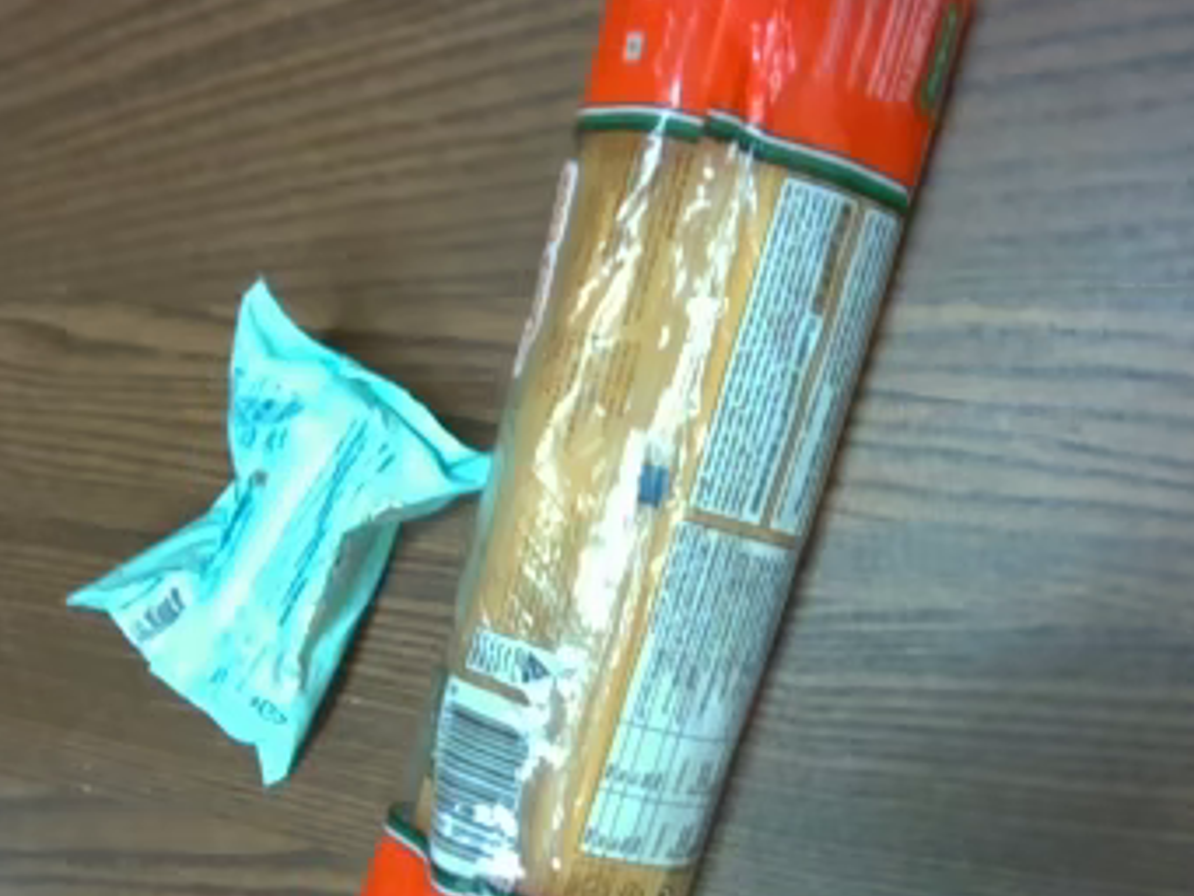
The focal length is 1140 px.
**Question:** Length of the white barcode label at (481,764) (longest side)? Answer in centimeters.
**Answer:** 4.3 centimeters

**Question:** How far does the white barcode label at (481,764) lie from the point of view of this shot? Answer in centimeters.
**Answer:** 26.9 centimeters

